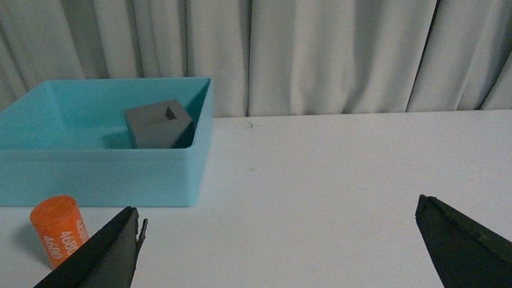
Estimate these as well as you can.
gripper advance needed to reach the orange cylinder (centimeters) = 18.9
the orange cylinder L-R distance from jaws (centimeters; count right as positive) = -19.7
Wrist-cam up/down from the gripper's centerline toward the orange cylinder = down
